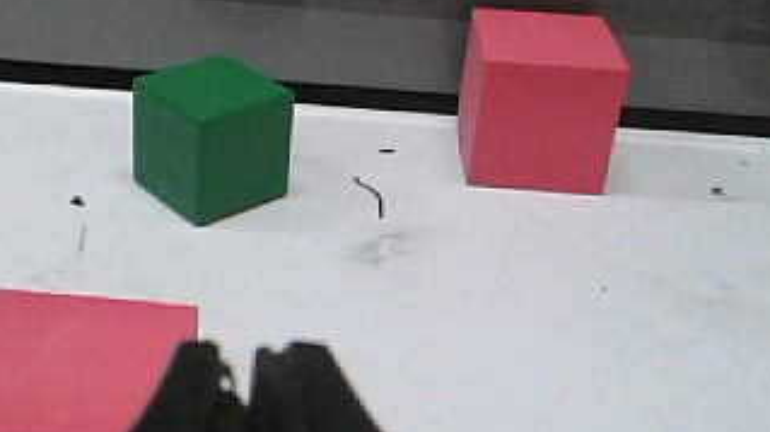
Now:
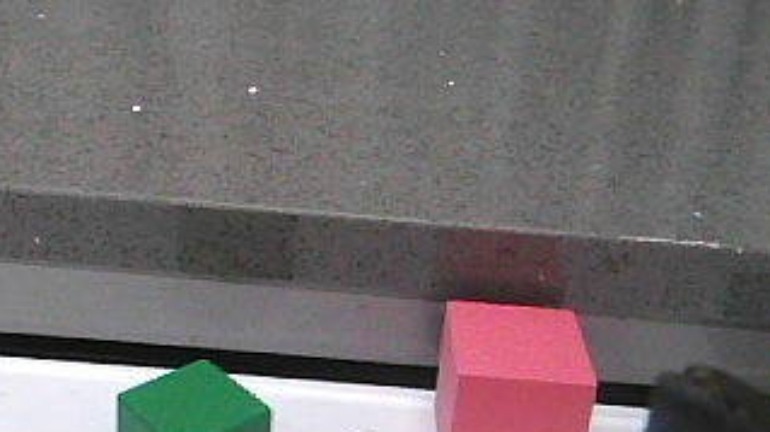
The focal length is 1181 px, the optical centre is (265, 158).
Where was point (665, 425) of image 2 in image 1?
on the gripper
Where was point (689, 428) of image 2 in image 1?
on the gripper
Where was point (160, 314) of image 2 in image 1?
[175, 36]
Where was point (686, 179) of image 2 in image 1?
out of view
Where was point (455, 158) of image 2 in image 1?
out of view
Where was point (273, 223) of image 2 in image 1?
out of view
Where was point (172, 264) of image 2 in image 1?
out of view
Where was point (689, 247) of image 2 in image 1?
out of view
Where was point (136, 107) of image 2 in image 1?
out of view
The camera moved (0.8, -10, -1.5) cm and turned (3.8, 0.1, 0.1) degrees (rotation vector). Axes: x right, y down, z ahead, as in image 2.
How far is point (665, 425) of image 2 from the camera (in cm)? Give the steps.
Match in image 1: it moves with the camera, so can't triangulate
Estimated depth: about 9.7 cm
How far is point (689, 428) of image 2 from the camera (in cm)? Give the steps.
Match in image 1: it moves with the camera, so can't triangulate
Estimated depth: about 9.4 cm
